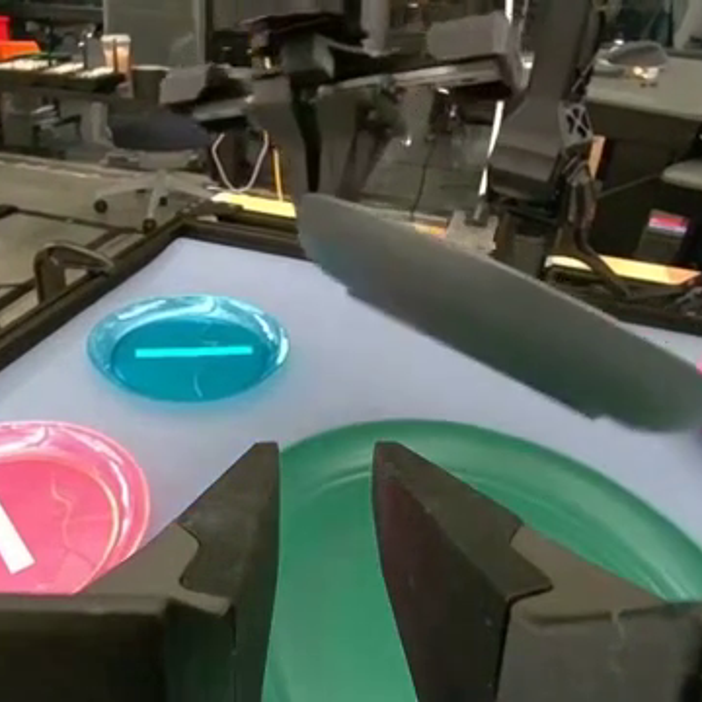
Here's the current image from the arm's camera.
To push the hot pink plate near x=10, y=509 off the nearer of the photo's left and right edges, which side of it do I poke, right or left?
right

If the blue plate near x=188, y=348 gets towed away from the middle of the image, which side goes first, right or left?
left

